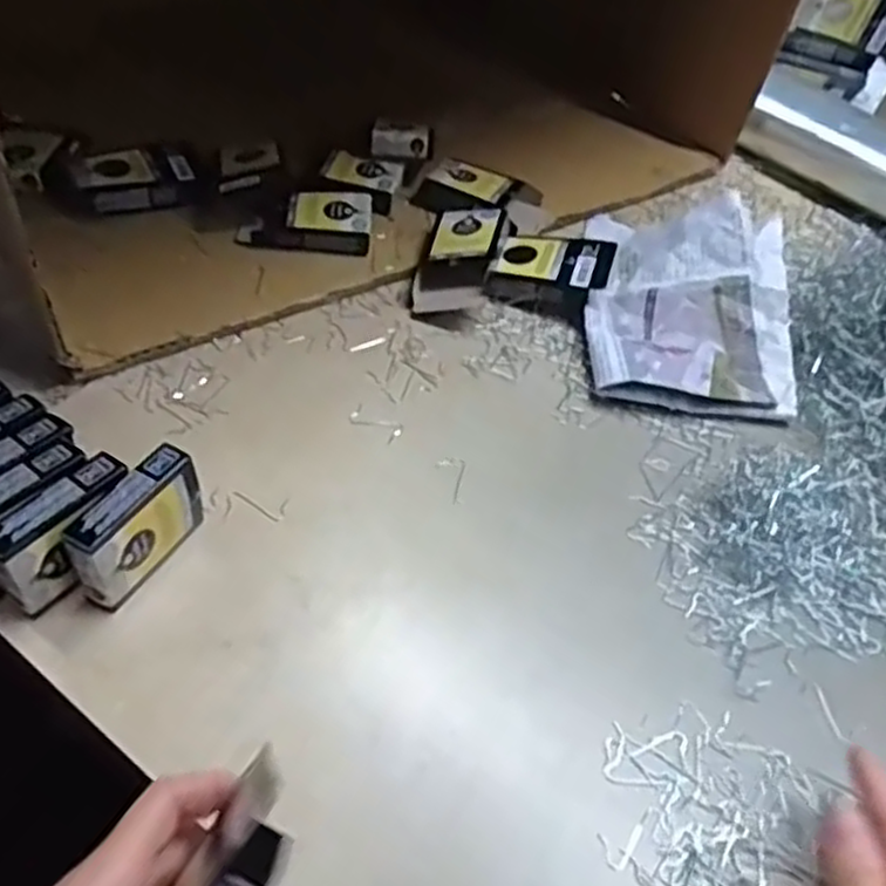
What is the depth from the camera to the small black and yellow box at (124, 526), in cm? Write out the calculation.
Edge pixels: (79, 582), (194, 466)
Real size across the view ≈ 8.5 cm
Apparent size = √((194 - 79)² + (582 - 466)²) = 163 px
Focal length ≈ 840 px
Depth = focal length · real size / apparent size = 840 · 8.5 / 163 = 43.8 cm
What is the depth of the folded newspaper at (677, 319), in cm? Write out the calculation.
Edge pixels: (725, 189), (724, 417)
Real size across the view ≈ 16.4 cm
Apparent size = √((725 - 724)² + (417 - 189)²) = 228 px
Depth = focal length · real size / apparent size = 840 · 16.4 / 228 = 60.4 cm
